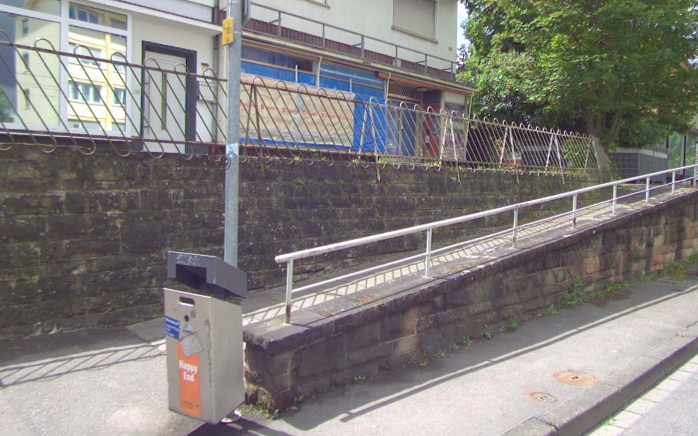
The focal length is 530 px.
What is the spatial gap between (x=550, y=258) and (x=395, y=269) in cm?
178

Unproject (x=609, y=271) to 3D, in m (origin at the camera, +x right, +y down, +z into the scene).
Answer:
(3.36, 0.65, 7.25)

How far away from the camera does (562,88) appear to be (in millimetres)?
13482

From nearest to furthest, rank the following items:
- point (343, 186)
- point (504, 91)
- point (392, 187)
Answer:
point (343, 186) < point (392, 187) < point (504, 91)

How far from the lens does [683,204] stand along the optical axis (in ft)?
32.1

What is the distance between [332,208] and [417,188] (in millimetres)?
1858

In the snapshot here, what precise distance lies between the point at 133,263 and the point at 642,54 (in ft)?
39.8

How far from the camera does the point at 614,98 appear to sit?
1308 cm

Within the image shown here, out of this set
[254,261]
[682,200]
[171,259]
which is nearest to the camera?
[171,259]

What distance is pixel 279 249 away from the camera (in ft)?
20.5

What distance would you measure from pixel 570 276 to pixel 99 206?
5.21 meters

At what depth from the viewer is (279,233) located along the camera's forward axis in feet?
20.5

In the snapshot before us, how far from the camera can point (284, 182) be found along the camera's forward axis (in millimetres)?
6389

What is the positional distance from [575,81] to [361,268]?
8895 mm

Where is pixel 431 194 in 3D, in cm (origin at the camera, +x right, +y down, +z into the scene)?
(130, -37, 855)

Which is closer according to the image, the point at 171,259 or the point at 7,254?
the point at 7,254

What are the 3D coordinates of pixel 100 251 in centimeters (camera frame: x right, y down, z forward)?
(-231, 30, 475)

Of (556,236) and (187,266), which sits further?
(556,236)

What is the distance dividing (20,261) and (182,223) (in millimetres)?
1573

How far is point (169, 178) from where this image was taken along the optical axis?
5350 millimetres

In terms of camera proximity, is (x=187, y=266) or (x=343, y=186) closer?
(x=187, y=266)

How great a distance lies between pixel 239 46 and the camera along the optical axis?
3.02 m

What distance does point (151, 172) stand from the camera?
17.1ft
